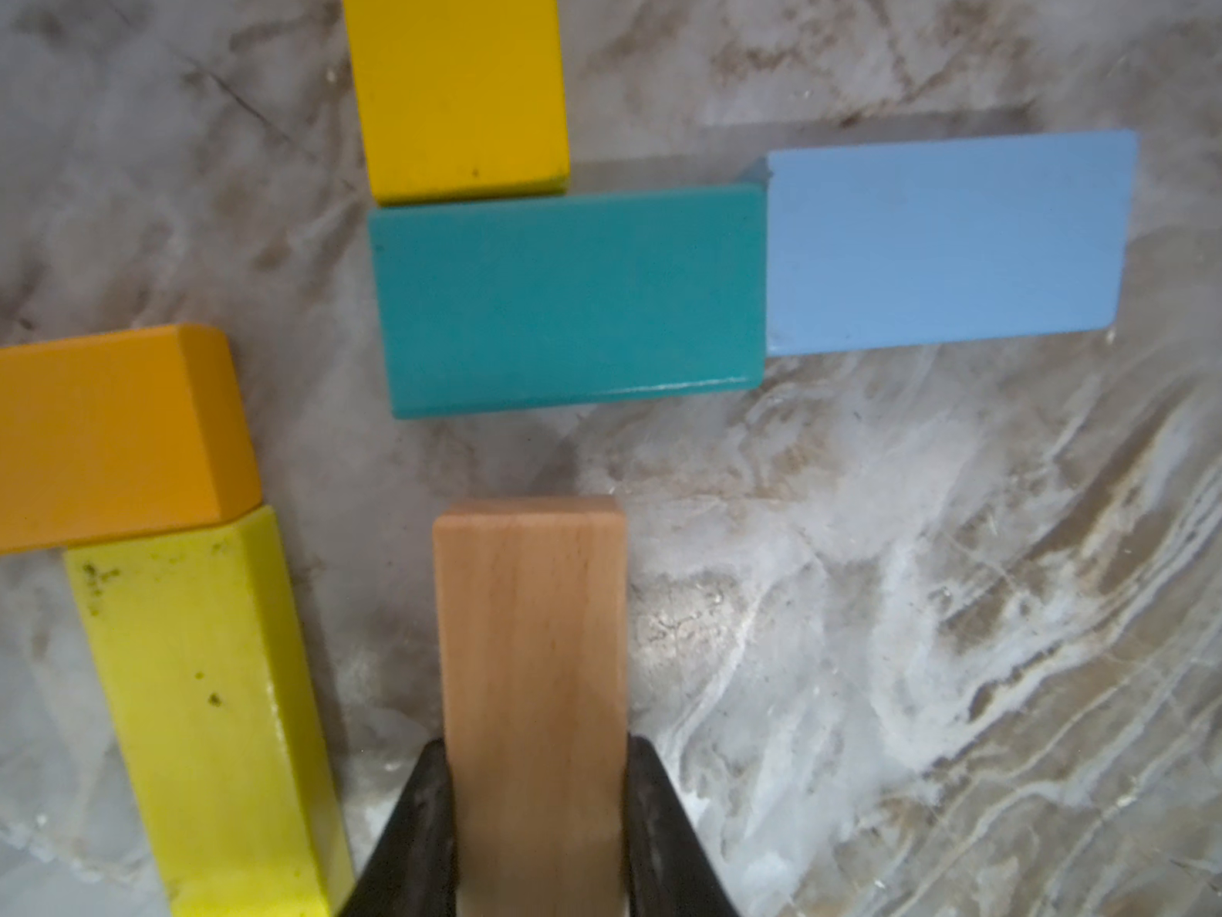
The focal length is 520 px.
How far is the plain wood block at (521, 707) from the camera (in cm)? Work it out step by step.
Actual size ≈ 2.9 cm
Opposite edges: (443, 708), (626, 707)
Size in the image = √((626 − 443)² + (708 − 707)²) = 183 px
Distance from the camera = focal length × actual size ÷ size in the image = 520 × 2.9 ÷ 183 = 8.2 cm
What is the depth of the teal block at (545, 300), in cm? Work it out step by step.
Actual size ≈ 5.9 cm
Opposite edges: (381, 314), (764, 283)
Size in the image = √((764 − 381)² + (314 − 283)²) = 384 px
Distance from the camera = focal length × actual size ÷ size in the image = 520 × 5.9 ÷ 384 = 8.0 cm
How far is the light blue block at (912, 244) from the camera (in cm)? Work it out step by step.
Actual size ≈ 5.9 cm
Opposite edges: (768, 253), (1126, 231)
Size in the image = √((1126 − 768)² + (253 − 231)²) = 359 px
Distance from the camera = focal length × actual size ÷ size in the image = 520 × 5.9 ÷ 359 = 8.5 cm
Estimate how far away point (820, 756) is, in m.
0.114
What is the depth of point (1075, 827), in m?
0.123
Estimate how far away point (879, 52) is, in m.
0.090
